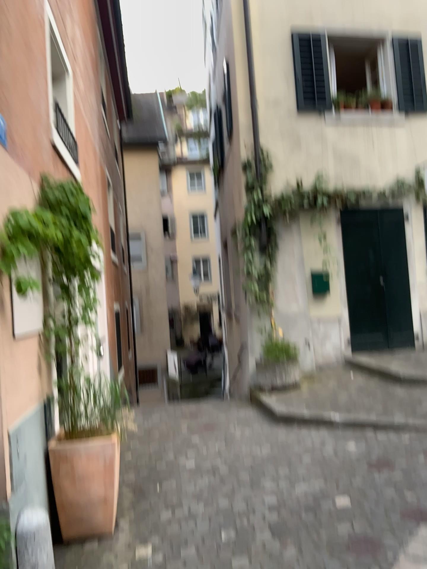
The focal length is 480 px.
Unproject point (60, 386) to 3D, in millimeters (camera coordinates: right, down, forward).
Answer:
(-1023, 689, 3166)

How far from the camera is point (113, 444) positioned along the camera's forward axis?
3062 millimetres

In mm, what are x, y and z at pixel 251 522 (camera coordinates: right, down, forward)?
(222, 1443, 2875)

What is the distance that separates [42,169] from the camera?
343 centimetres

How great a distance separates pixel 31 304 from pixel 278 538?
190 cm

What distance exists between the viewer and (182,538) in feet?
9.24

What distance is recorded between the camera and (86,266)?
337cm

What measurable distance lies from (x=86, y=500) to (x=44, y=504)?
0.31m

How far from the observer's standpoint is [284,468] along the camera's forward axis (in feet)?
11.9

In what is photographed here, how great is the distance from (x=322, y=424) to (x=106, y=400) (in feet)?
7.78

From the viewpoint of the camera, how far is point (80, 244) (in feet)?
10.8

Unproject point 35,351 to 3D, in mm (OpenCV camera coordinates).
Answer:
(-1043, 399, 2785)

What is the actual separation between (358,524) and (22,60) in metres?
3.59

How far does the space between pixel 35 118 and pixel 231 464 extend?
3.04 m

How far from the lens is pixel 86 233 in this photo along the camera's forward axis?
338 cm

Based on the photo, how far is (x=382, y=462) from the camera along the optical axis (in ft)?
11.4

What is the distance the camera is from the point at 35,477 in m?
2.56
